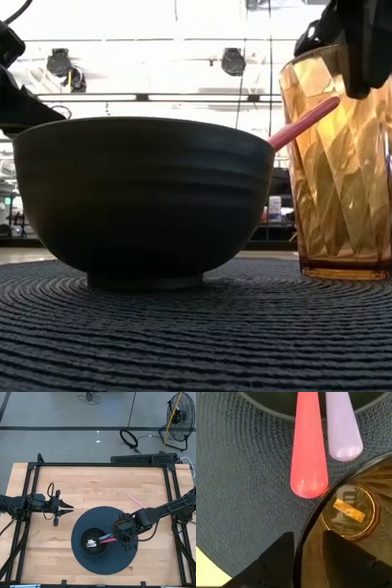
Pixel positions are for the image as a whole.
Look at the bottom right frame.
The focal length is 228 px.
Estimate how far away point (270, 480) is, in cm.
22.4
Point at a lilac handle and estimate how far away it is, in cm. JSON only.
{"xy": [341, 421], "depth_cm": 11.5}
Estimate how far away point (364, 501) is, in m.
0.200
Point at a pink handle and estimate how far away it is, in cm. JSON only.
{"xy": [307, 436], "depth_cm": 11.9}
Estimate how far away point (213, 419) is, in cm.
22.4
